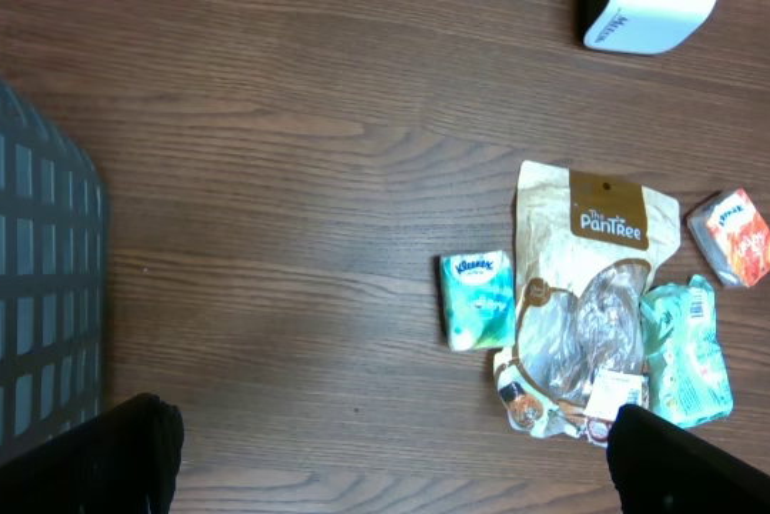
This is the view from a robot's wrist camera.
The small orange packet @ column 732, row 233 sits 432 mm from the gripper's fingertips.
To reach the grey basket @ column 19, row 193, the hand has to go left.
The teal packet @ column 690, row 384 lies ahead of the gripper tips, along the gripper axis, by 233 mm.
The up/down move of the end effector in its own frame that lines it up with the grey basket @ column 19, row 193 is 9 mm up.
Lining my fingers up with the teal packet @ column 690, row 384 takes a sideways move of 255 mm right.
Along the tool axis, the grey basket @ column 19, row 193 sits beyond the tool tip by 124 mm.
